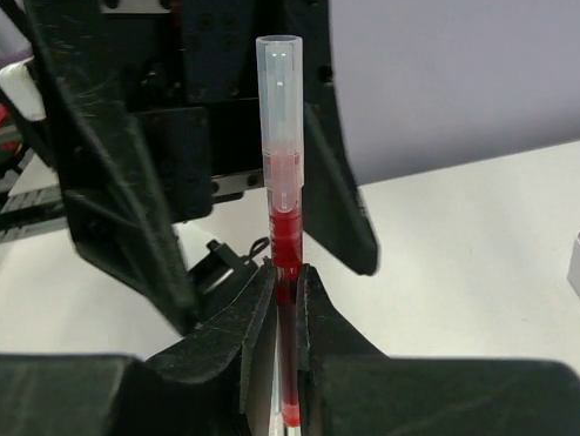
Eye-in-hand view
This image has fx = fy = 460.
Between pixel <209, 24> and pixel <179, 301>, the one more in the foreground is pixel <179, 301>.
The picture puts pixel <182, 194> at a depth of 7.7 in.
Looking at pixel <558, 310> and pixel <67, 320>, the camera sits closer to pixel <558, 310>.
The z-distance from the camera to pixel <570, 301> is 20.1 in.
